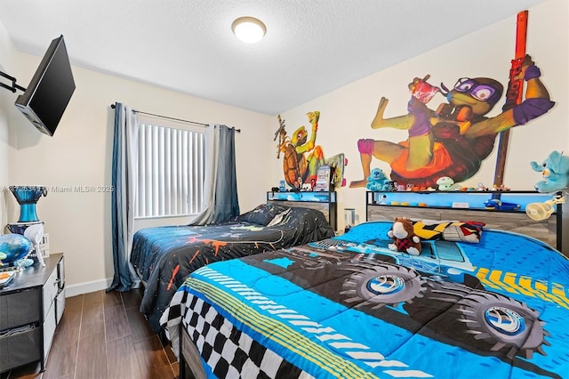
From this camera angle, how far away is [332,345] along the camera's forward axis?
725 millimetres

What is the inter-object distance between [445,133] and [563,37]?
2.90 ft

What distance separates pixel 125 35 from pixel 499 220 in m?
3.43

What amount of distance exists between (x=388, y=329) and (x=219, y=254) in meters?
1.60

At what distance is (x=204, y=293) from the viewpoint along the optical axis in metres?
1.21

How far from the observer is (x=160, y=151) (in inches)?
131

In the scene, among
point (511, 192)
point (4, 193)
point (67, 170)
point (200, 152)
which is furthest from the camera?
point (200, 152)

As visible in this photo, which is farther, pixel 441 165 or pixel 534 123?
pixel 441 165

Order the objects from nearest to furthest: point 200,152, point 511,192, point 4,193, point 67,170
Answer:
1. point 511,192
2. point 4,193
3. point 67,170
4. point 200,152

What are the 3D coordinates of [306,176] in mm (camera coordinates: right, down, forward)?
(330, -195, 3553)

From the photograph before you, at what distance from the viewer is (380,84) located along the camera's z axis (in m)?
2.69

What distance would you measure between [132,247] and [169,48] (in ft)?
7.55

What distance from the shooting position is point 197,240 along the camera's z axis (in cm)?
216

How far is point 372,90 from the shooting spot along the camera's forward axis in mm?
2756

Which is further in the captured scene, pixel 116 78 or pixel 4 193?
pixel 116 78

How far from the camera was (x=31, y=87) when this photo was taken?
161 cm

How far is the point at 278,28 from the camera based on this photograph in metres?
1.99

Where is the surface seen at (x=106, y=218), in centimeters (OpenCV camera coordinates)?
(-218, 35, 287)

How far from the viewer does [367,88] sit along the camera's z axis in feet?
9.21

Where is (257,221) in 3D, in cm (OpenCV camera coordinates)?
(-38, 44, 325)

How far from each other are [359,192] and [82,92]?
3444mm

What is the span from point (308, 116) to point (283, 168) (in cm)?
95

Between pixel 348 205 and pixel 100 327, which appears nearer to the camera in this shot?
pixel 100 327
